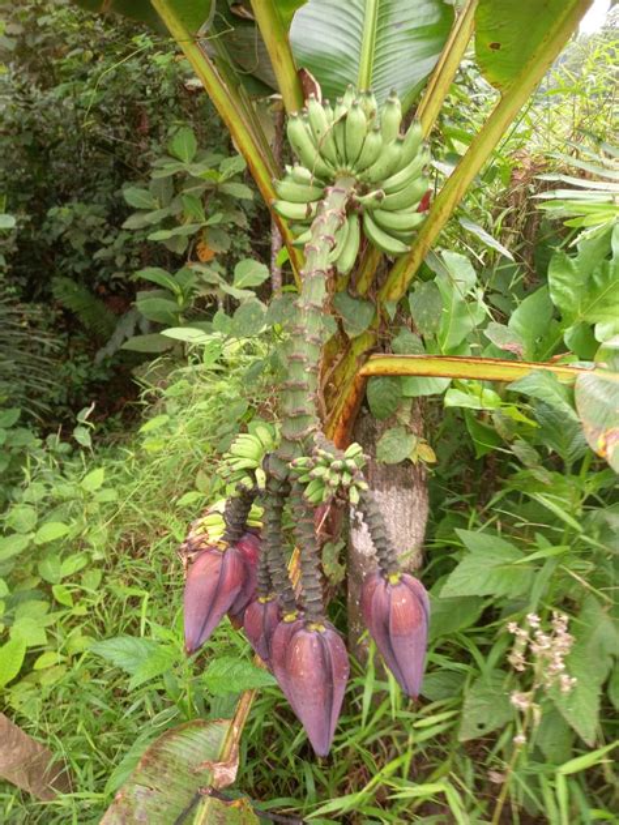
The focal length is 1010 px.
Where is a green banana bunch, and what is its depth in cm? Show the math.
Pixel: (362, 161)
Opposite edges: (338, 98), (381, 251)
Size in pixels = sqrt((381 - 338)**2 + (251 - 98)**2) = 159 px
Actual size ~ 31.0 cm
Depth = focal length * actual size / size in pixels = 1010 * 31.0 / 159 = 196.9 cm
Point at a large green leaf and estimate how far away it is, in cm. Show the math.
Pixel: (180, 779)
Opposite edges: (102, 820), (221, 757)
Size in pixels = sqrt((221 - 102)**2 + (820 - 757)**2) = 135 px
Actual size ~ 28.8 cm
Depth = focal length * actual size / size in pixels = 1010 * 28.8 / 135 = 215.5 cm
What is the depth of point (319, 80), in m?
2.291
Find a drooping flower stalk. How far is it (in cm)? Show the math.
Pixel: (308, 332)
Opposite edges: (282, 478), (340, 178)
Size in pixels = sqrt((340 - 282)**2 + (478 - 178)**2) = 306 px
Actual size ~ 50.0 cm
Depth = focal length * actual size / size in pixels = 1010 * 50.0 / 306 = 165.0 cm
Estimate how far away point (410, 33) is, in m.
2.295
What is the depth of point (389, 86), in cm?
228.5
